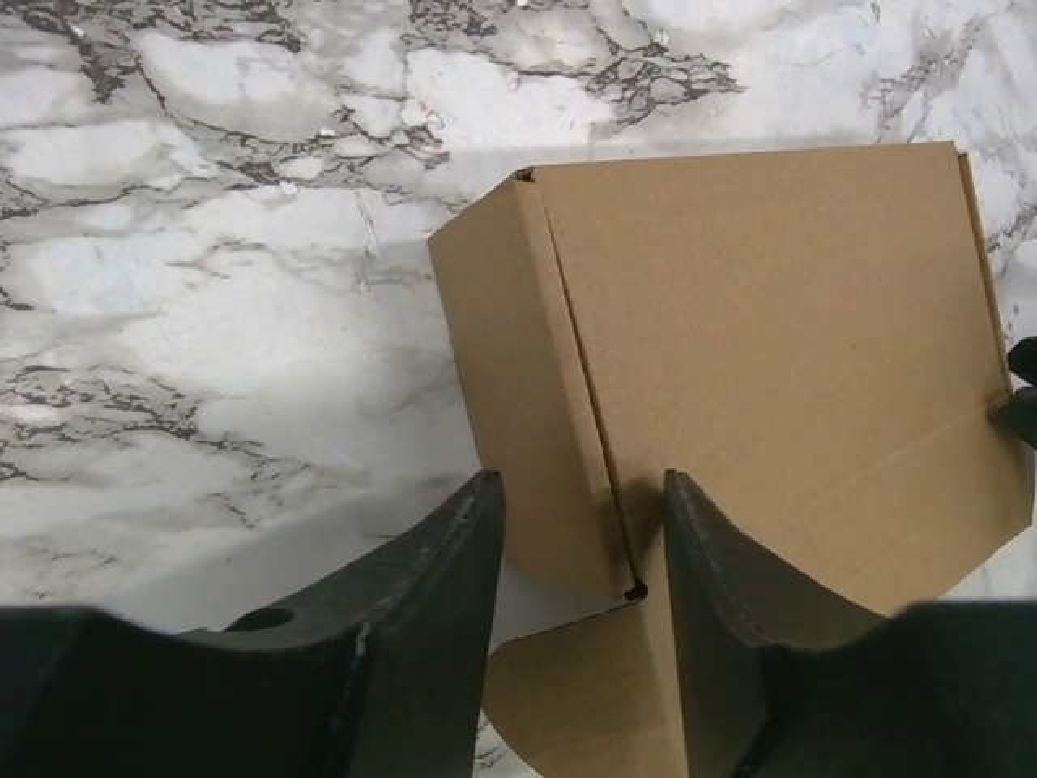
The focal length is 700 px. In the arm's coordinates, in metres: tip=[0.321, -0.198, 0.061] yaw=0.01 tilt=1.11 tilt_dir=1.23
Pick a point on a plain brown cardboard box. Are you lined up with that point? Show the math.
Plain brown cardboard box: at (721, 312)
Going straight down, the gripper lands at: (581, 485)
Offset right in the image ≈ 0.034 m
Offset up in the image ≈ 0.041 m
Image right, in the arm's axes = (cos(yaw), sin(yaw)) = (cos(0.01), sin(0.01)) = (1.000, 0.010)
Image up, in the arm's axes = (-sin(yaw), cos(yaw)) = (-0.010, 1.000)
Move = offset right × image right + offset up × image up = 0.034 × (1.000, 0.010) + 0.041 × (-0.010, 1.000) = (0.034, 0.041) m
Target = tip + move = (0.321, -0.198) + (0.034, 0.041) = (0.355, -0.157) m
Distance to move = √(0.034² + 0.041²) = 0.053 m
Lined up (within 0.02 m)? 0.053 ≥ 0.02, so no
